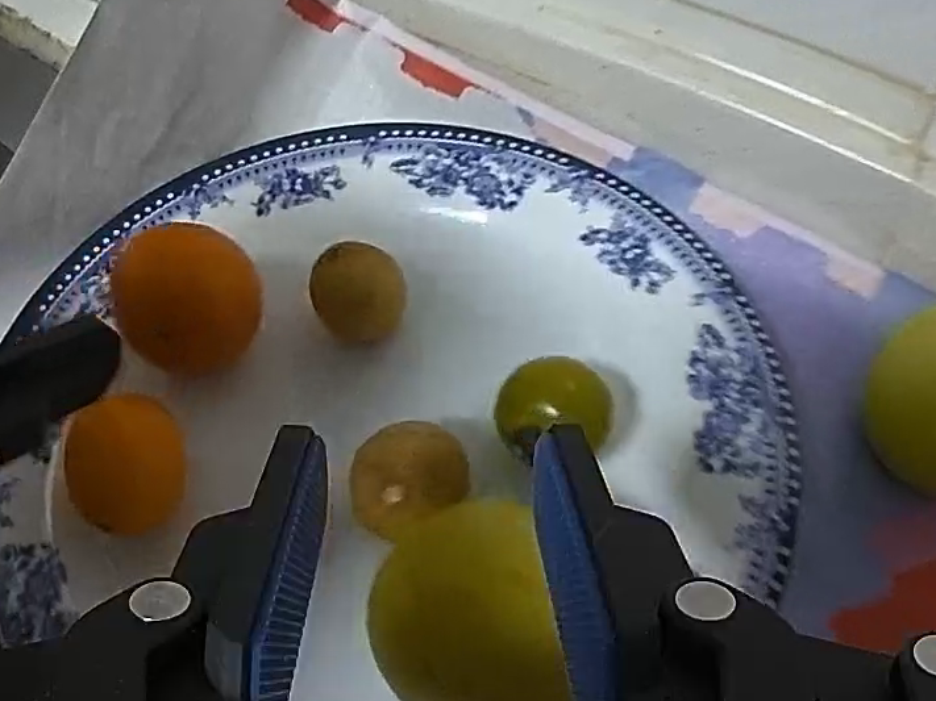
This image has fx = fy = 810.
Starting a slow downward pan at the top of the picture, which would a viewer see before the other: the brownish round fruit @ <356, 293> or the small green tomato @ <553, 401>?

the brownish round fruit

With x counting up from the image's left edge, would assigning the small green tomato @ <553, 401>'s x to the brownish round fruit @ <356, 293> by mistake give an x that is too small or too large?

too large

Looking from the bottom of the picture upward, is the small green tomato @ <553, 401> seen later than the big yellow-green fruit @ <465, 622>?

yes

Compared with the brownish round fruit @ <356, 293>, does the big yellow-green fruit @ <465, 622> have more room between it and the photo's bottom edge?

no

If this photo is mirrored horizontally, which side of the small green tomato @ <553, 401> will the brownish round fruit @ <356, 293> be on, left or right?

right

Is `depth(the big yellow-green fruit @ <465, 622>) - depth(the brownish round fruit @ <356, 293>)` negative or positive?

negative

